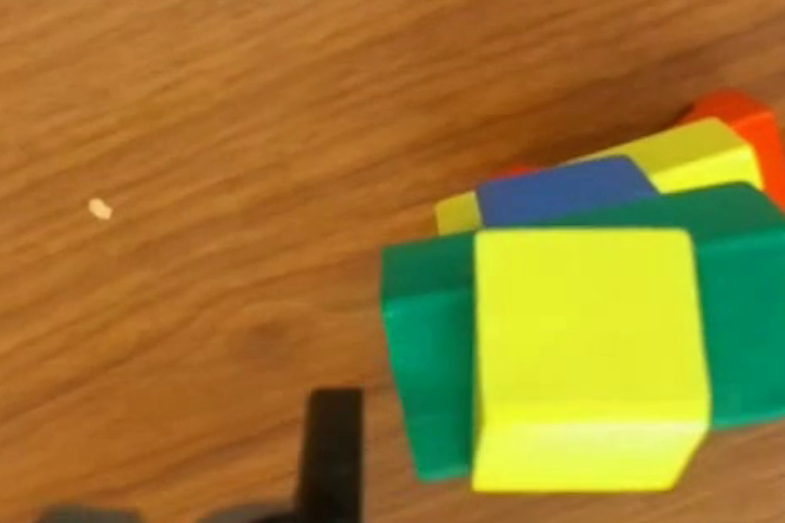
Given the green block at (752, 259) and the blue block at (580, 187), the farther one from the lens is the blue block.
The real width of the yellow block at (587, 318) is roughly 3 cm.
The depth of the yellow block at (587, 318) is 17 cm.
